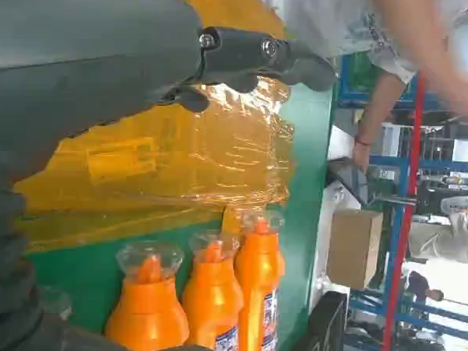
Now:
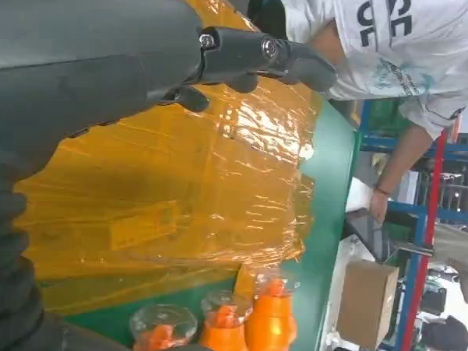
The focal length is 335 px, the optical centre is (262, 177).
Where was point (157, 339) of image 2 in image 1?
[146, 274]
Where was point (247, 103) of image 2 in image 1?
hidden
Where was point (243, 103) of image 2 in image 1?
hidden
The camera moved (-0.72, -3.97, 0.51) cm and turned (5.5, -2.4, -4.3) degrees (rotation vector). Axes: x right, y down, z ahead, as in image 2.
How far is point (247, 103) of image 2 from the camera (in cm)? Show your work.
In image 1: hidden, so can't triangulate
Estimated depth ≈ 42.9 cm
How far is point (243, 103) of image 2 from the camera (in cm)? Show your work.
In image 1: hidden, so can't triangulate
Estimated depth ≈ 41.9 cm
